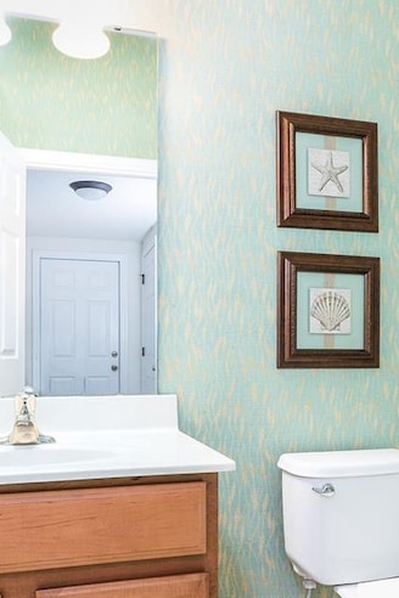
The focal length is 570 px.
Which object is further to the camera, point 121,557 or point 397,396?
point 397,396

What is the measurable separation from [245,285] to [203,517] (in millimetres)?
807

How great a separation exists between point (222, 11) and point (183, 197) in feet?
1.91

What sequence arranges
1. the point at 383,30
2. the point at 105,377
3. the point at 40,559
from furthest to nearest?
the point at 383,30
the point at 105,377
the point at 40,559

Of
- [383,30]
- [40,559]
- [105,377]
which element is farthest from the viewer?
[383,30]

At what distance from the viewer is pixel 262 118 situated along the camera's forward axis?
1819 mm

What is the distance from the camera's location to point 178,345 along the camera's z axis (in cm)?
167

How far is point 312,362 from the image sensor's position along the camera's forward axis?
5.74 feet

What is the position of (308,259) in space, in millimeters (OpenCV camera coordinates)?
(340, -116, 1781)

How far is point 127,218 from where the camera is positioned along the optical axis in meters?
1.66

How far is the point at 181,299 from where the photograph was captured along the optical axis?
66.3 inches

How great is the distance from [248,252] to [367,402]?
24.4 inches

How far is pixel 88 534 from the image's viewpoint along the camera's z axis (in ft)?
3.36

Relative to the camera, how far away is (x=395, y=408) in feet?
5.94

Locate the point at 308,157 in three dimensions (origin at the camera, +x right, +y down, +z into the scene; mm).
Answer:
(342, -432, 1829)

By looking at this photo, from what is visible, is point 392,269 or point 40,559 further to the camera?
point 392,269

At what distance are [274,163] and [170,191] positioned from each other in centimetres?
34

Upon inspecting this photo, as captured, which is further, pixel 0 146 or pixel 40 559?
pixel 0 146

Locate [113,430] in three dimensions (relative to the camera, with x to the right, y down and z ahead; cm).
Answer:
(-24, 38, 157)

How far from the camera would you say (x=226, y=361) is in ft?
5.56

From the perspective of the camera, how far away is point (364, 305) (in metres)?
1.82

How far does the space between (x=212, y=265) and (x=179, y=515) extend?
831 mm

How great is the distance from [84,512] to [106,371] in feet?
1.98
